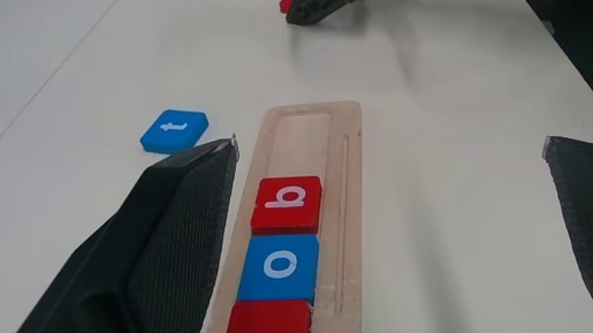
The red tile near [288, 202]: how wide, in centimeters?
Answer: Somewhere near 3.4 cm.
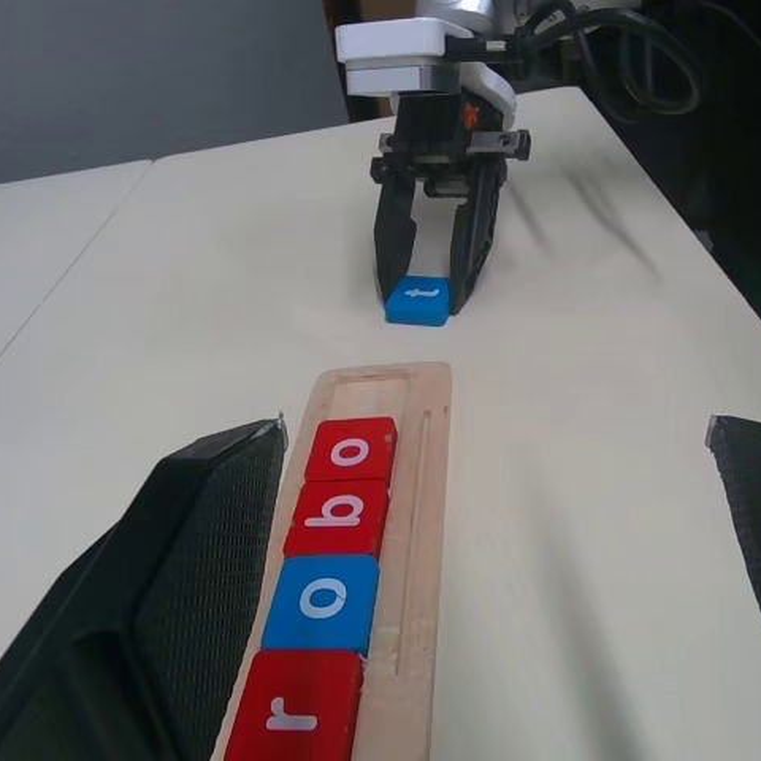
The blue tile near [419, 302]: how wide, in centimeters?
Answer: Somewhere near 3.4 cm.
